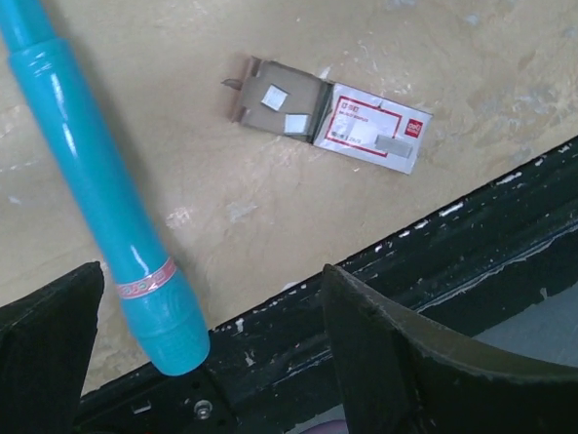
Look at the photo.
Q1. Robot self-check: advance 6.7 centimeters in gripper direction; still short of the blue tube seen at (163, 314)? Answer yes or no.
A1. No.

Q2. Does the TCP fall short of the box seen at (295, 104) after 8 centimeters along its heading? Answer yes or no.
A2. Yes.

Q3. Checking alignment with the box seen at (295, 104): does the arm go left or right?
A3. right

